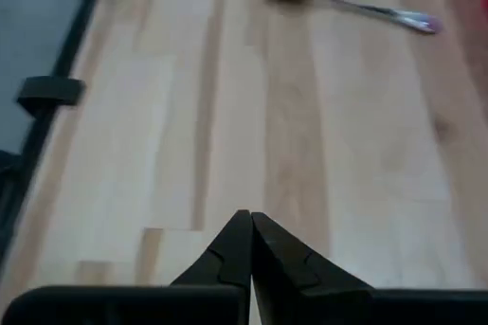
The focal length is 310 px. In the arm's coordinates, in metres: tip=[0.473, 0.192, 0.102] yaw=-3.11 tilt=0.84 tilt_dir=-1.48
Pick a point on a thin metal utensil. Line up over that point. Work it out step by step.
Thin metal utensil: at (422, 22)
Where the gripper would land: (251, 276)
Gap right in the picture ≈ 0.172 m
Gap up in the picture ≈ 0.229 m
Picture right, in the arm's axes = (cos(yaw), sin(yaw)) = (cos(-3.11), sin(-3.11)) = (-1.000, -0.032)
Picture up, in the arm's axes = (-sin(yaw), cos(yaw)) = (0.032, -1.000)
Move = gap right * picture right + gap up * picture up = 0.172 * (-1.000, -0.032) + 0.229 * (0.032, -1.000) = (-0.165, -0.235) m
Goal = tip + move = (0.473, 0.192) + (-0.165, -0.235) = (0.308, -0.043) m
Length of the move = sqrt((-0.165)^2 + (-0.235)^2) = 0.287 m
Lined up already (within 0.02 m)? 0.287 >= 0.02, so no
